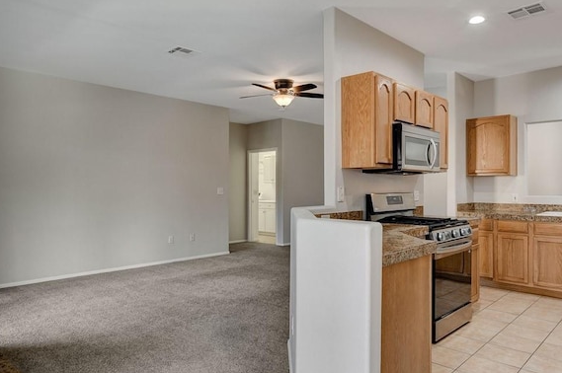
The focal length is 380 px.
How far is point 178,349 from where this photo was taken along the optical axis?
2.81 meters

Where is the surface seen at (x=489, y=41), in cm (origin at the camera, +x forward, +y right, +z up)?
(374, 208, 145)

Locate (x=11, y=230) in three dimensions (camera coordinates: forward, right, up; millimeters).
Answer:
(4700, -3252, -532)

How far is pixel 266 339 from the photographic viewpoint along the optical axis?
2.96 metres

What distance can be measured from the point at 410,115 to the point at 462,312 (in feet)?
5.74

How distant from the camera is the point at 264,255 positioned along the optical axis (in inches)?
266

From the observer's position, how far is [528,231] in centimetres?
413

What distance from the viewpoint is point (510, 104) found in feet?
15.9

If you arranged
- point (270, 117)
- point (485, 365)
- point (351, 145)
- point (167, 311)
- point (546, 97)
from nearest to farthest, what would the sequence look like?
point (485, 365)
point (351, 145)
point (167, 311)
point (546, 97)
point (270, 117)

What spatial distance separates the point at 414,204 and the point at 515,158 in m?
1.84

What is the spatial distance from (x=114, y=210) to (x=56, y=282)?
46.3 inches

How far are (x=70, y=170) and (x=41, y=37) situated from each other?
75.0 inches

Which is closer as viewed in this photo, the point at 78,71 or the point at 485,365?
the point at 485,365

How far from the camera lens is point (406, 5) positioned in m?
3.00

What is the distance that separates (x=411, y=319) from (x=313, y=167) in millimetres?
6769

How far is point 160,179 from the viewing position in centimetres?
605

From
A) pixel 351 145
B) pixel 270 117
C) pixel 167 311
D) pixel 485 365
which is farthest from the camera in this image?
pixel 270 117

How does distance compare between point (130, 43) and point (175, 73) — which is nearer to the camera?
point (130, 43)

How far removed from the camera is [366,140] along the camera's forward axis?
2962mm

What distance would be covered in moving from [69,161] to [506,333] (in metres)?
5.35

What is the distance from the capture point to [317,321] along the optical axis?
1.72 meters

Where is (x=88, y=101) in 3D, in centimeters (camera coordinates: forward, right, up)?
(533, -264, 117)

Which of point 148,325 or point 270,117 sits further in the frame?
point 270,117
